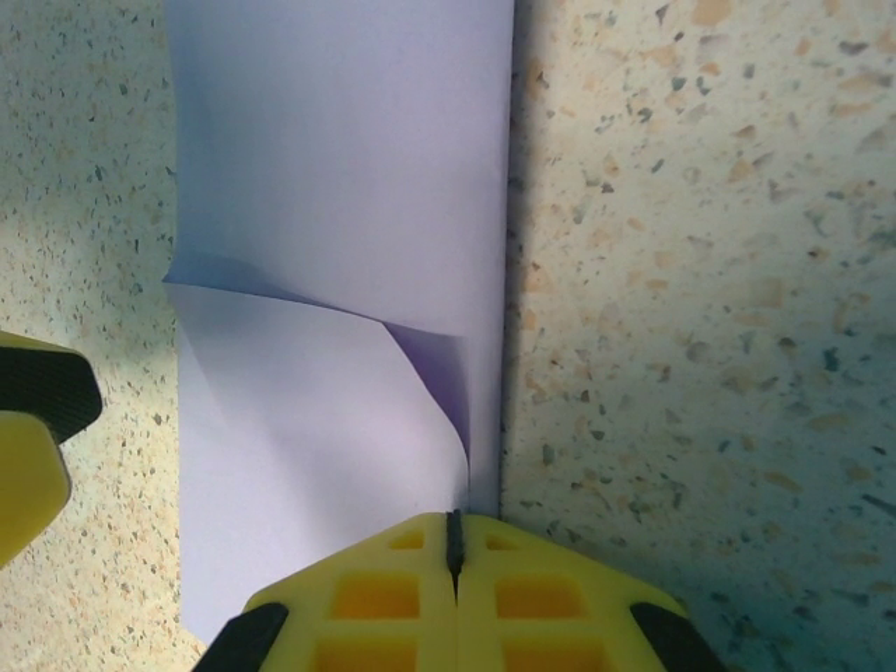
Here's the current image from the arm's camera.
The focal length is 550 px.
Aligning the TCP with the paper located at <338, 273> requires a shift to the left.
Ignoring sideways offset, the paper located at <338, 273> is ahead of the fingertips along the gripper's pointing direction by 2.8 cm.
